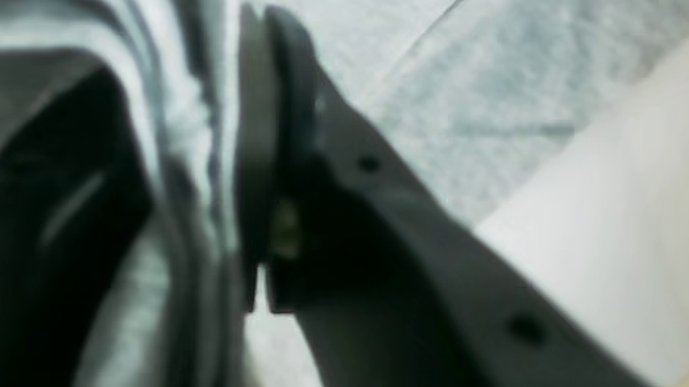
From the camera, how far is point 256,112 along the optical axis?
3.82 inches

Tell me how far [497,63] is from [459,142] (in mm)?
28

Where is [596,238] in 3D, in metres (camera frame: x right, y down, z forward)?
(0.081, 0.014, 0.261)

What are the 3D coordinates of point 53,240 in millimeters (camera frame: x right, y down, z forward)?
(-32, 5, 77)

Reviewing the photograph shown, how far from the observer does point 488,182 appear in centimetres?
24.0

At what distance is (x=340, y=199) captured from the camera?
0.282ft

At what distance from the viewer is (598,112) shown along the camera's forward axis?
0.836 ft

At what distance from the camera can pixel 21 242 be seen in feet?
0.236

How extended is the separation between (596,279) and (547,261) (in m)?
0.019

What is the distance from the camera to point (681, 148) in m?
0.272

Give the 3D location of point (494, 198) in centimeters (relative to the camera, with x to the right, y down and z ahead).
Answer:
(4.6, 0.0, 24.2)

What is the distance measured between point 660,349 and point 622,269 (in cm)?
3.4

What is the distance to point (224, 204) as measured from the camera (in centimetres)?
9.6

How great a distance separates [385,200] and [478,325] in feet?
0.064

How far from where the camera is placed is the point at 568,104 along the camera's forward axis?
0.811 ft

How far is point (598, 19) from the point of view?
24.6cm
